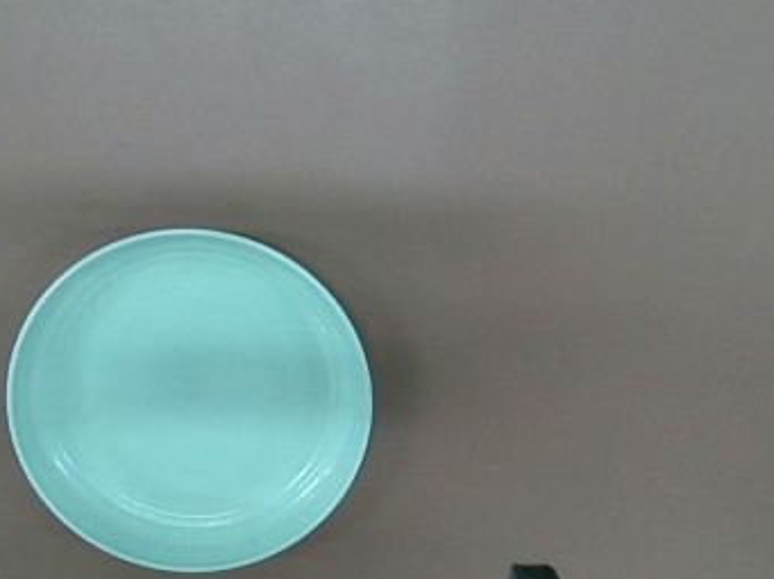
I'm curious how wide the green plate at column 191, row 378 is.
About 19.8 centimetres across.

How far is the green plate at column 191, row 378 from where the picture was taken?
The depth is 49.7 centimetres.

